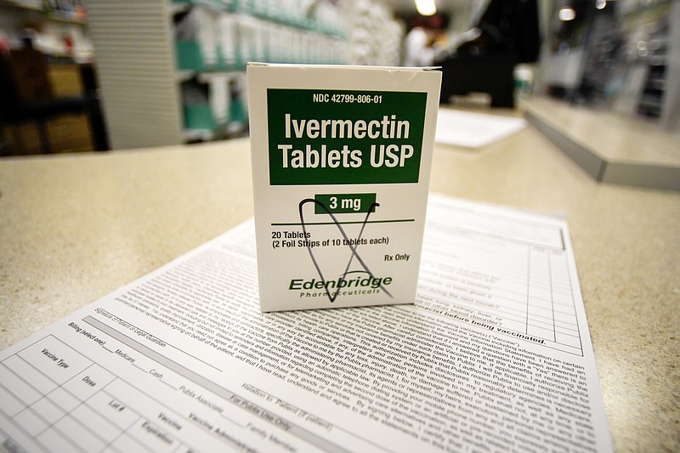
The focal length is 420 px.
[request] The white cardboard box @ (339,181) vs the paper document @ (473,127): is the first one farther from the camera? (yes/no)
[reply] No
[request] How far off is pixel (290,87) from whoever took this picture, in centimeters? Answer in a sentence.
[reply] Pixel (290,87) appears at a camera distance of 16 cm.
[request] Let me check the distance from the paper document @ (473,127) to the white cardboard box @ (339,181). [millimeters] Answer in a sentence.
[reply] Between the paper document @ (473,127) and the white cardboard box @ (339,181), the distance is 503 mm.
